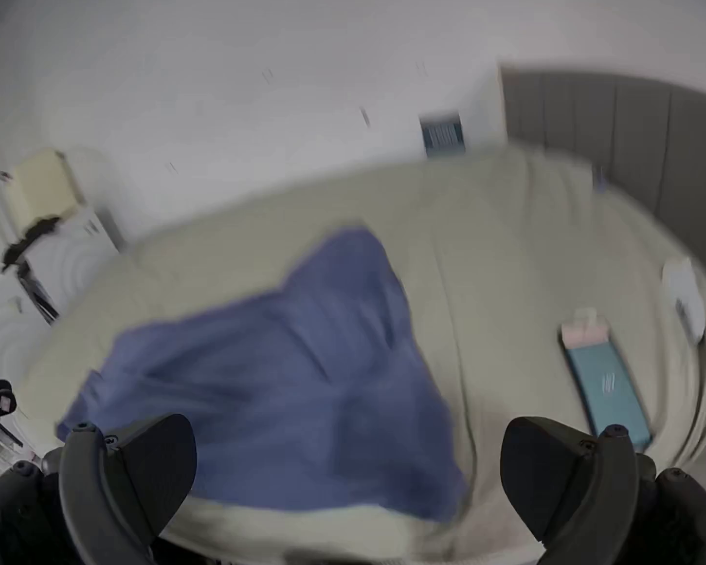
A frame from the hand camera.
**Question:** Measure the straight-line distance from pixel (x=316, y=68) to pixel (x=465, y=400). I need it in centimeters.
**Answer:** Around 120.6 centimeters.

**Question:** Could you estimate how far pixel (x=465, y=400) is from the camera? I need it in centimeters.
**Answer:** Around 25.9 centimeters.

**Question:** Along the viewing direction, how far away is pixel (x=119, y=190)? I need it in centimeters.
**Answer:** Around 117.6 centimeters.

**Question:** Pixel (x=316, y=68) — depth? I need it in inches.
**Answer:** Around 35.3 inches.

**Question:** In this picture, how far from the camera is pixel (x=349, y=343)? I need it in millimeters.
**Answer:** Around 348 millimeters.

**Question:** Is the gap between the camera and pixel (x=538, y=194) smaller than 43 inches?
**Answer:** Yes.

